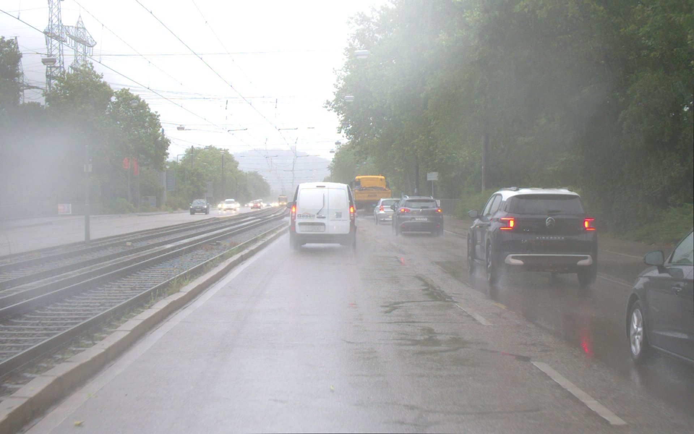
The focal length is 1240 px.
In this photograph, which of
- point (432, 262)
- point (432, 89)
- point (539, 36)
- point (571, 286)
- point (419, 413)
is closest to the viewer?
point (419, 413)

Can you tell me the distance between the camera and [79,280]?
2373 centimetres

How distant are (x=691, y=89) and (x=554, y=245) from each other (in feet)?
50.0

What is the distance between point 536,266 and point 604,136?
2186 cm

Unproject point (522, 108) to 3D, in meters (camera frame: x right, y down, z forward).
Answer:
(5.50, -3.19, 38.19)

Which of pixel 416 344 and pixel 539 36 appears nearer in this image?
pixel 416 344

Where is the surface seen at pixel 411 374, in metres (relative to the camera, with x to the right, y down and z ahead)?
(0.55, 1.31, 10.07)

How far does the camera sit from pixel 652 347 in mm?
10543

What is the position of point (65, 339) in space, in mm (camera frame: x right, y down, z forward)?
(-3096, 1396, 13733)

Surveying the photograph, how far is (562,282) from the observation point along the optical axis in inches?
760

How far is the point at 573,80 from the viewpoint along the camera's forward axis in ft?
134

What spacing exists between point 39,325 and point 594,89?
3306 centimetres

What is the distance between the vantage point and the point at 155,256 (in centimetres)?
3262

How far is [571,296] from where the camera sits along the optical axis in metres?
19.6

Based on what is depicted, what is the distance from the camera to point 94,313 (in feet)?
57.5

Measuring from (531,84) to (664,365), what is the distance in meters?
29.9

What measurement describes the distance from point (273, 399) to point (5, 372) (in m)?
3.28

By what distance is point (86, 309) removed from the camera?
1813 centimetres

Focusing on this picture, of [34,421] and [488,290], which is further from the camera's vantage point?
[488,290]

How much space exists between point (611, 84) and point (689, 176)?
11386mm

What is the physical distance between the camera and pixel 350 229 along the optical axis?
31205 mm

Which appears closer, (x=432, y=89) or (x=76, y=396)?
(x=76, y=396)

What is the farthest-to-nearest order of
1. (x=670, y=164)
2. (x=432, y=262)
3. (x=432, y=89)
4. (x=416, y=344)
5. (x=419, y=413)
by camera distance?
(x=432, y=89) > (x=670, y=164) > (x=432, y=262) > (x=416, y=344) > (x=419, y=413)
